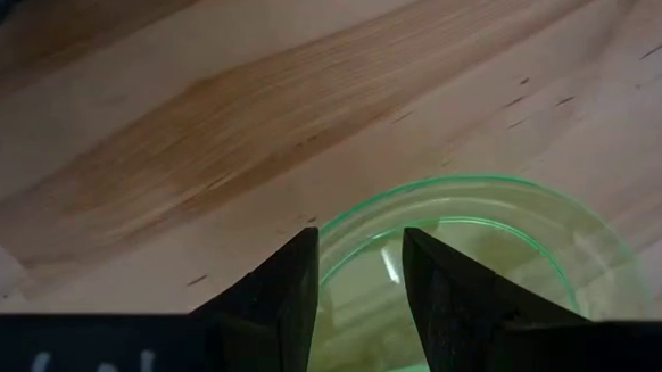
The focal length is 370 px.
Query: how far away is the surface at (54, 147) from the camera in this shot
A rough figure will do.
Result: 10 centimeters.
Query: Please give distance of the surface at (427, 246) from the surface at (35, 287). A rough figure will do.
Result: 11 centimeters.
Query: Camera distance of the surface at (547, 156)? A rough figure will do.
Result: 14 centimeters.
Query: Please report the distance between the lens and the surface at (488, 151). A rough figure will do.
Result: 13 centimeters.
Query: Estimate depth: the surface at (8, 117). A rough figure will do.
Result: 9 centimeters.
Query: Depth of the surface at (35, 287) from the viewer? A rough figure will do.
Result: 11 centimeters.
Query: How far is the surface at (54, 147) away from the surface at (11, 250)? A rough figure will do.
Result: 3 centimeters.
